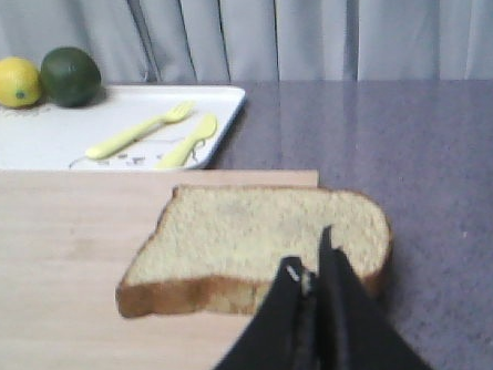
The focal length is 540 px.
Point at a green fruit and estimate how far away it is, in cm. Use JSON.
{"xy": [70, 75], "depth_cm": 64.0}
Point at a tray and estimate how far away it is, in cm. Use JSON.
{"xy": [45, 136], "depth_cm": 57.1}
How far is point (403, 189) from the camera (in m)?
0.445
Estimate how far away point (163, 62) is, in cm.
78.6
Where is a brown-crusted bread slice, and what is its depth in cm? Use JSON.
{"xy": [213, 253], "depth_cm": 30.1}
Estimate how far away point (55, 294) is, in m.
0.298
